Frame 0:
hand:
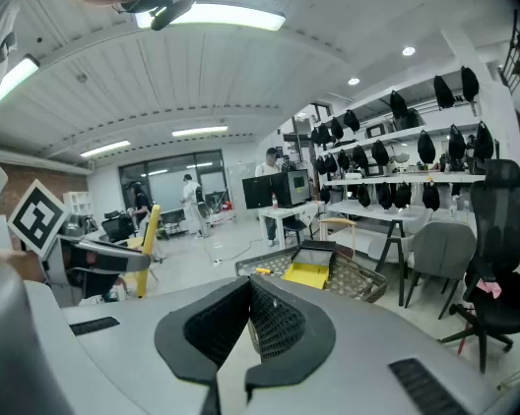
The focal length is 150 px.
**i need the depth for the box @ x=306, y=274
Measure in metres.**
0.73

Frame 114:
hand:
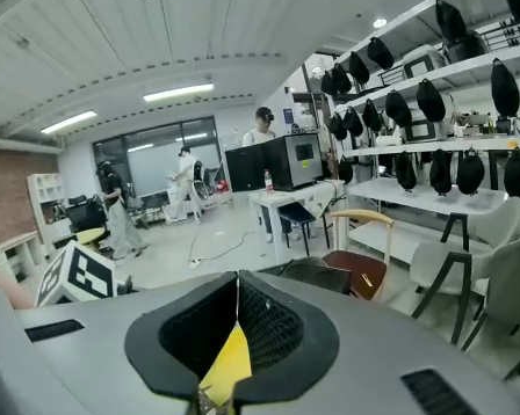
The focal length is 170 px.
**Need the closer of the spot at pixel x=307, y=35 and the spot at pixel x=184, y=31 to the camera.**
spot at pixel x=184, y=31

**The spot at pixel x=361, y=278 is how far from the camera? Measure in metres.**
0.84

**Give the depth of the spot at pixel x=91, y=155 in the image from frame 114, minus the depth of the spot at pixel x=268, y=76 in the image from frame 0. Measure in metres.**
1.28

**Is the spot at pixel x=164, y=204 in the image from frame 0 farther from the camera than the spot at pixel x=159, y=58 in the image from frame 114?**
Yes.

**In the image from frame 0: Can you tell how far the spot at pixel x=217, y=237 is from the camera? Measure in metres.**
3.56

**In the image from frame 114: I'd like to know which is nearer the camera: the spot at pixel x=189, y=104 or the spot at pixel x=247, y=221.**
spot at pixel x=247, y=221

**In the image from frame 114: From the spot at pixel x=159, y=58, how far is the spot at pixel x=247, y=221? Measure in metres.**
3.11

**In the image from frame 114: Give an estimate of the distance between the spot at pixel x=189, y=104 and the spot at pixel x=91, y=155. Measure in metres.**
3.08

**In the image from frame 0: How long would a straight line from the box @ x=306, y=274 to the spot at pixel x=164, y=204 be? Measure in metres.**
4.88

